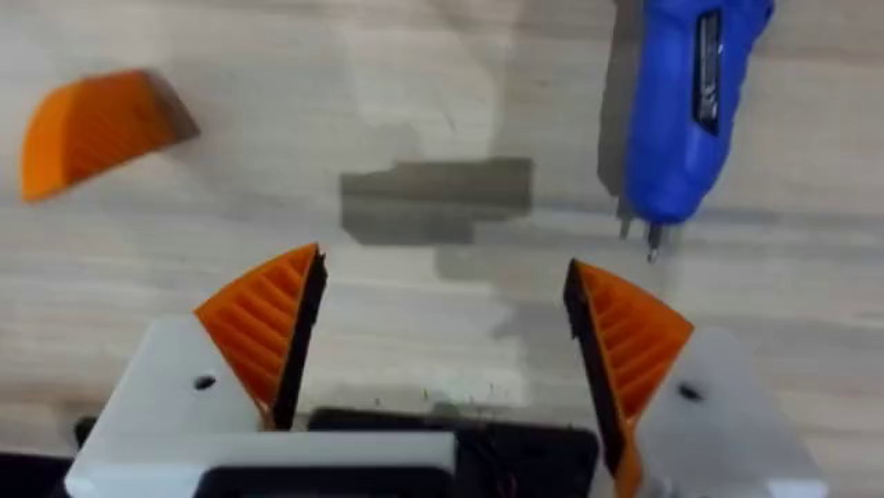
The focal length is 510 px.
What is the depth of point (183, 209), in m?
0.30
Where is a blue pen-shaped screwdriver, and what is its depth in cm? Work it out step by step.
Position in the image: (684, 97)
Edges: (630, 121), (731, 133)
Span in the image = sqrt((731 - 630)^2 + (133 - 121)^2) = 102 px
Actual span: about 4.6 cm
Depth = focal length * actual span / span in the image = 510 * 4.6 / 102 = 23.0 cm
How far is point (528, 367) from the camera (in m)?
0.34
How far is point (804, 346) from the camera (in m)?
0.33
